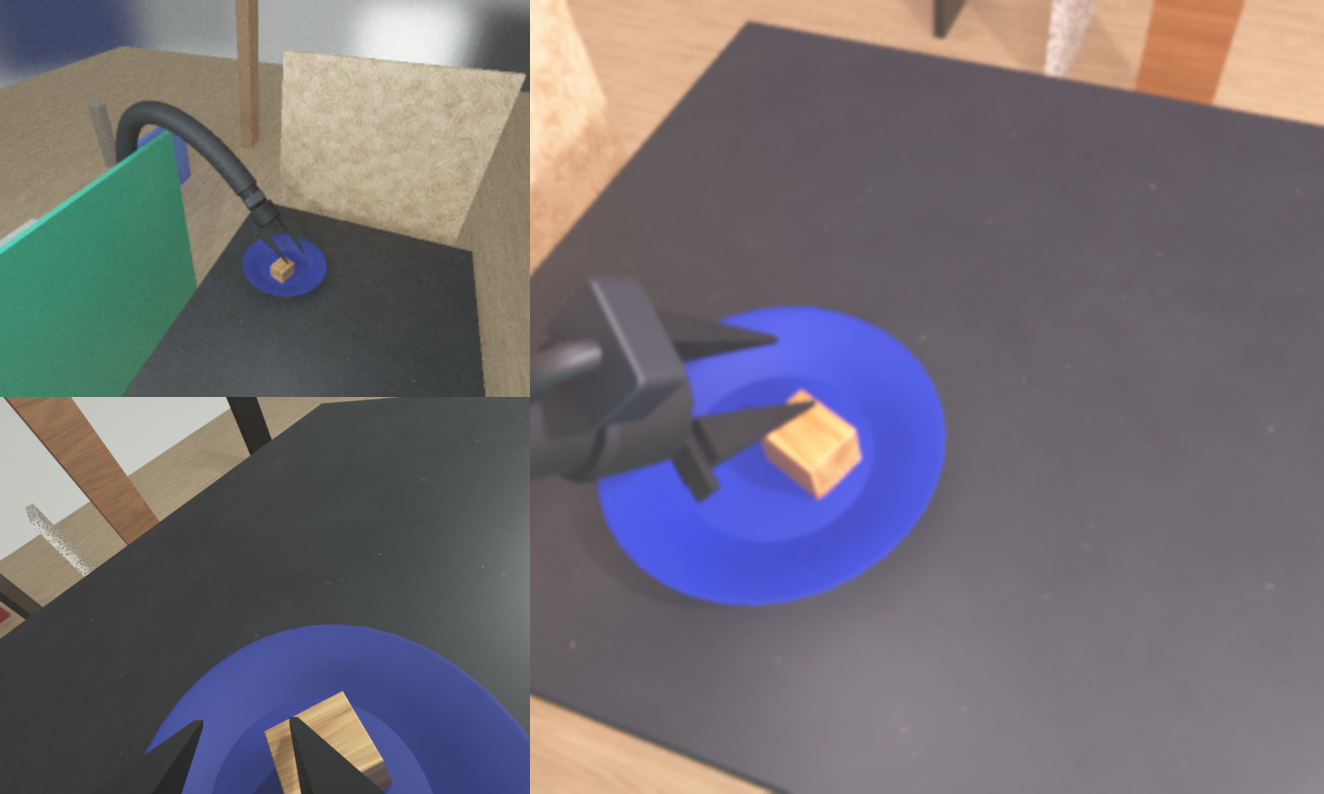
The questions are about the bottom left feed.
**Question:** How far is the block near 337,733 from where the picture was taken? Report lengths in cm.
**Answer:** 16.2

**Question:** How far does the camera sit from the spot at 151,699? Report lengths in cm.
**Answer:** 28.1

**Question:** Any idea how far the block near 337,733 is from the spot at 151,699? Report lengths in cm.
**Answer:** 18.1

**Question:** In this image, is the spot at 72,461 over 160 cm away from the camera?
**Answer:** no

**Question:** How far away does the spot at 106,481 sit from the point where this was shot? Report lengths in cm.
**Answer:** 126.1

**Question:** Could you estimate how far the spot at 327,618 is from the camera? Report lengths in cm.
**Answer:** 26.9

